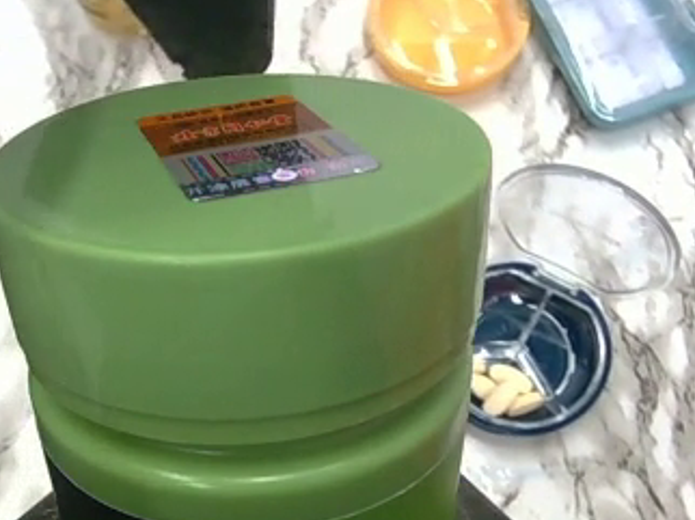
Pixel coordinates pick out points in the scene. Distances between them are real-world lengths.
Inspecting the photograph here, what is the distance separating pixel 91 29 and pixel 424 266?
1.332 feet

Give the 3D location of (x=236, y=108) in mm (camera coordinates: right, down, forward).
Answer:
(-12, -16, 94)

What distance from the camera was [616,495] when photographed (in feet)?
1.117

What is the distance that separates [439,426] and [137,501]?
2.9 cm

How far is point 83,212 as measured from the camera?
71mm

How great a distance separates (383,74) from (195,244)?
0.368 metres

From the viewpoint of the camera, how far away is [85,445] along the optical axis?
7.6 cm

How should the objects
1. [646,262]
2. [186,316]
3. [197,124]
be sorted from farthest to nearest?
[646,262] → [197,124] → [186,316]

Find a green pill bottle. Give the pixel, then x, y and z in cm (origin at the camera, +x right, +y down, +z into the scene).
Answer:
(240, 341), at (-0.8, 0.6, 6.5)

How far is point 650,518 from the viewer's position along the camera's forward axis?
1.105 ft

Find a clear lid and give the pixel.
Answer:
(588,231)

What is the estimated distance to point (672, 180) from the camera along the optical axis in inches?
15.61

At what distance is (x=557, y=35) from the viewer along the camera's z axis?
414 millimetres

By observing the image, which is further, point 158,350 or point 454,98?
point 454,98

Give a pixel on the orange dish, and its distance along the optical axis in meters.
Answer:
[452, 22], 0.418 meters

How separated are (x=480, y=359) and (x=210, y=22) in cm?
24.1

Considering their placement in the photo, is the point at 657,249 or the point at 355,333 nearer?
the point at 355,333

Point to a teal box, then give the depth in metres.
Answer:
(616,7), 0.423 metres

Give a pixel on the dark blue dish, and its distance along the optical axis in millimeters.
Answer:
(538, 361), 352 millimeters

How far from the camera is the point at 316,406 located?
69 mm

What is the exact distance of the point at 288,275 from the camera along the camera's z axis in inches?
2.51

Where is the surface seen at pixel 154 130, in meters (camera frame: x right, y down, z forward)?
(-0.020, -0.013, 0.089)
